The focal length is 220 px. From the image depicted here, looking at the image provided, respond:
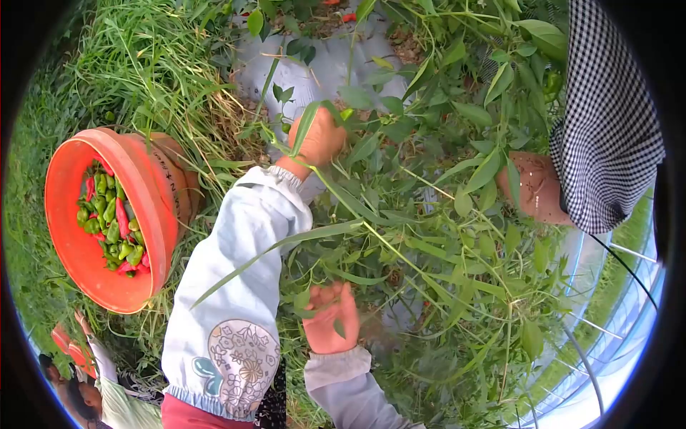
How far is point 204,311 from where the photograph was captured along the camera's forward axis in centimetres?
14.8

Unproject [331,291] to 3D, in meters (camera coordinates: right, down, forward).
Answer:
(-0.007, 0.111, 0.295)

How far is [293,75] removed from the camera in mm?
430

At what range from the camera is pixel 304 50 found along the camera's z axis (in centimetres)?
38.2

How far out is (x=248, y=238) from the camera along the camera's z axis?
0.21m

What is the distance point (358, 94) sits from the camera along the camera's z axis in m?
0.20

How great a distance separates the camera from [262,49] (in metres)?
0.39

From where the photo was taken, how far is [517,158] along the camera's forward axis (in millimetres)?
202

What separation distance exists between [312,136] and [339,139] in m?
0.04

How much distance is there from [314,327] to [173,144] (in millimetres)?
443

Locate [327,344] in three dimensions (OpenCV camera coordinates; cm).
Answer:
(-1.3, 18.5, 27.0)

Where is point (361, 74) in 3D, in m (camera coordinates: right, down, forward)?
(0.060, -0.342, 0.464)

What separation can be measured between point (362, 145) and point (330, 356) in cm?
27.8

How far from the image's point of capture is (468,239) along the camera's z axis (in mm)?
215

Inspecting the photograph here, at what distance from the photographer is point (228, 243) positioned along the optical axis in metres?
0.19
